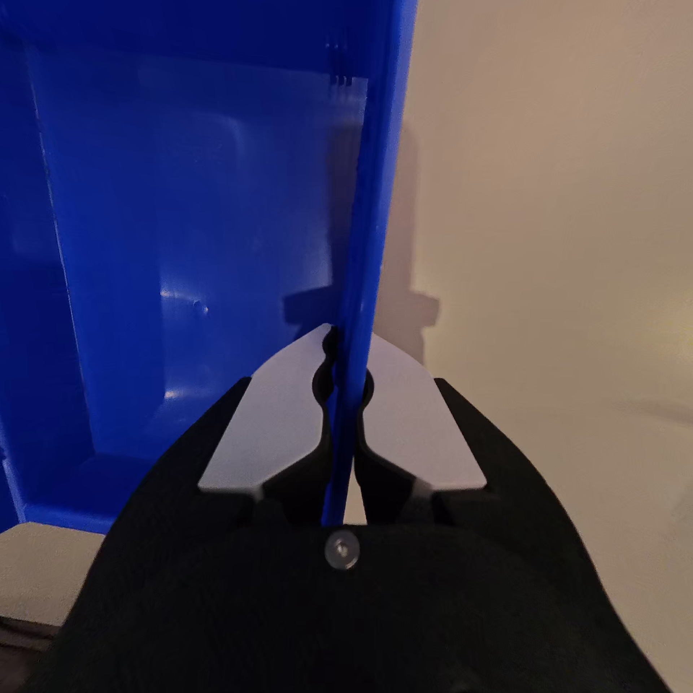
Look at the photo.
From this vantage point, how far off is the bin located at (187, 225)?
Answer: ~16.9 cm
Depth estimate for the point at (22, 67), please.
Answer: ~14.8 cm
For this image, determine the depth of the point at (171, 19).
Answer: ~12.5 cm
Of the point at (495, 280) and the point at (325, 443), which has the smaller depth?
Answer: the point at (325, 443)
